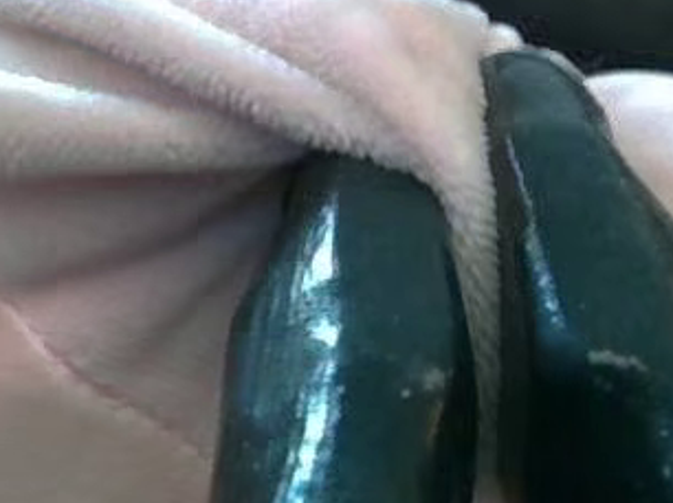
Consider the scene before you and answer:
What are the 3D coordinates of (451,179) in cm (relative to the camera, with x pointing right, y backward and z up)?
(0.9, -6.7, 0.6)

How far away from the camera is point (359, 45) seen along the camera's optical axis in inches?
2.81

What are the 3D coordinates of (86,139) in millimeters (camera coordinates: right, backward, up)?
(-21, -74, 10)

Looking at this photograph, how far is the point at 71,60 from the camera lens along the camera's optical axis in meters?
0.078

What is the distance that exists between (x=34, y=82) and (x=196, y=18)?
16 millimetres

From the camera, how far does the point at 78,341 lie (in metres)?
0.081

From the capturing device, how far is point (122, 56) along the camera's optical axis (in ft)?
0.248

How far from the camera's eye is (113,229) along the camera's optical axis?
0.259 ft

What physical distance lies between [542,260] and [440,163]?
0.012 metres

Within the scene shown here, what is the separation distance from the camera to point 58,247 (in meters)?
0.079

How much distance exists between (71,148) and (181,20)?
1.4cm

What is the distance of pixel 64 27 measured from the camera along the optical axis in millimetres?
77

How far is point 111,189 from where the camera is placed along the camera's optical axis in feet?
0.253

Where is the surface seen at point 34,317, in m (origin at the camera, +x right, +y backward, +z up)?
(-0.028, -0.081, -0.006)

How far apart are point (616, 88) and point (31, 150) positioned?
2.31 inches

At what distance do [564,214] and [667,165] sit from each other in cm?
2.5

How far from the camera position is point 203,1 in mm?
76
